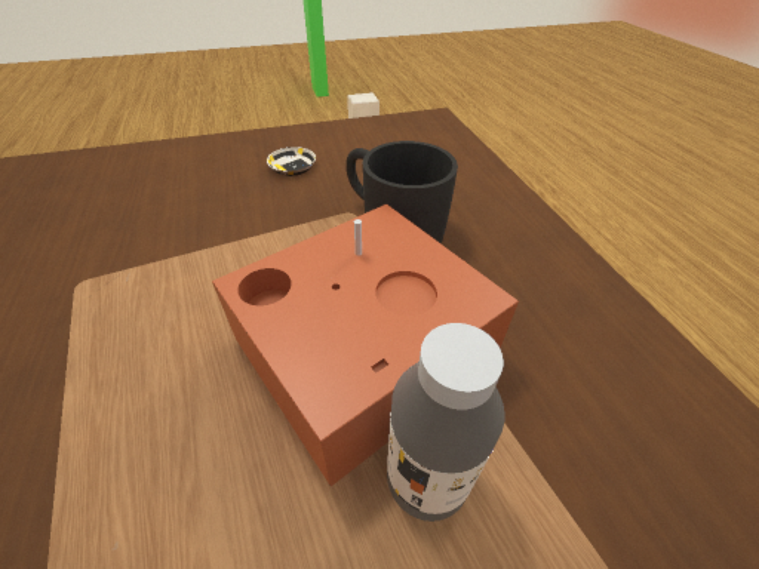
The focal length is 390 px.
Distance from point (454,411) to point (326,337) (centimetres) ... 9.9 cm
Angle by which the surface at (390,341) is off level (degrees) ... 0 degrees
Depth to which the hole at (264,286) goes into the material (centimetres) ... 2.1 cm
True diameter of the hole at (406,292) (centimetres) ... 3.9 cm
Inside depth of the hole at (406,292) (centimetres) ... 0.5 cm
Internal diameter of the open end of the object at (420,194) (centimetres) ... 7.2 cm
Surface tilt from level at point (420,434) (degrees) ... 65 degrees
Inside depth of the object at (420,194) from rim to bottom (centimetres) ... 6.9 cm
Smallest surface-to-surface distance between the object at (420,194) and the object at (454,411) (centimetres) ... 16.2 cm
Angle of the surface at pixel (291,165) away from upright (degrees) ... 84 degrees
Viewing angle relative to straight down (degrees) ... 44 degrees
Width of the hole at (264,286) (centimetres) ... 3.4 cm
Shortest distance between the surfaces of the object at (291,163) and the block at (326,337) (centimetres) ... 17.7 cm
